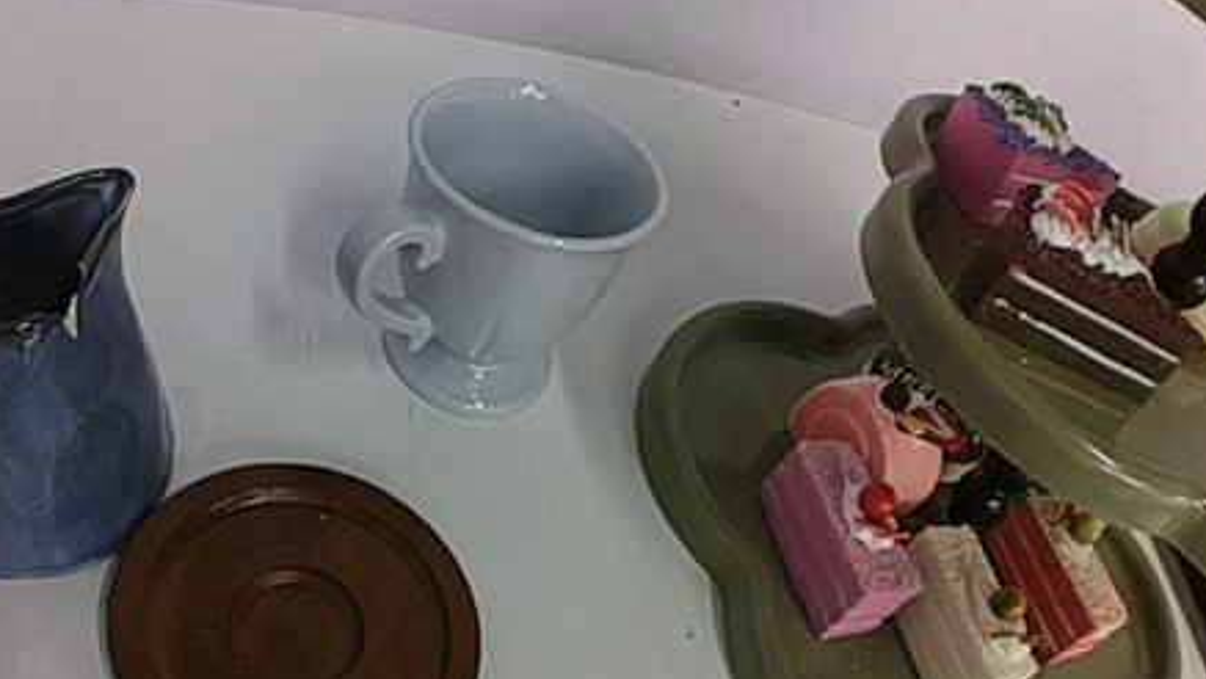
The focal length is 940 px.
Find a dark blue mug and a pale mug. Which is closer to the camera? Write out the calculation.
Dark blue mug: at (17, 390), depth ≈ 20.7 cm
Pale mug: at (470, 304), depth ≈ 29.7 cm
Depths: 20.7 < 29.7
Closer to the camera: dark blue mug
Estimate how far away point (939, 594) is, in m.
0.319
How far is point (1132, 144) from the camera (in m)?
0.679
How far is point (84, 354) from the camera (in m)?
0.221
